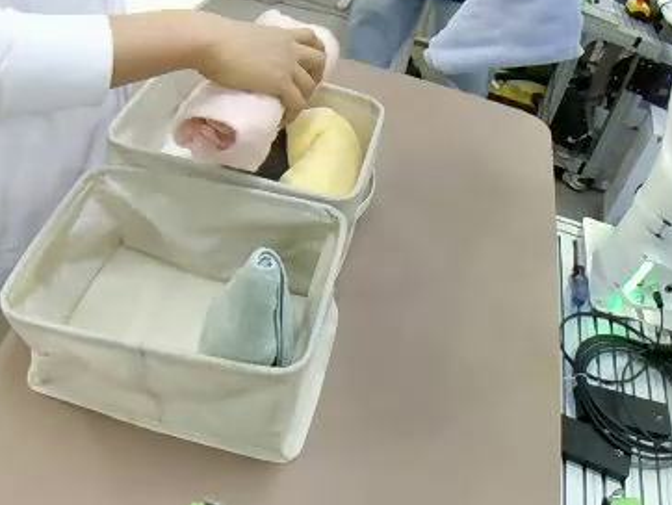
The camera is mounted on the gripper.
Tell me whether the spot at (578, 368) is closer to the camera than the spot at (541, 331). no
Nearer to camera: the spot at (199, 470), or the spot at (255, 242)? the spot at (199, 470)
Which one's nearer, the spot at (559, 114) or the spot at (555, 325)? the spot at (555, 325)
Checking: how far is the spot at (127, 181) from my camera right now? 68.6 centimetres
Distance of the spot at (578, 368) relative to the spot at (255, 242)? 52.9 centimetres
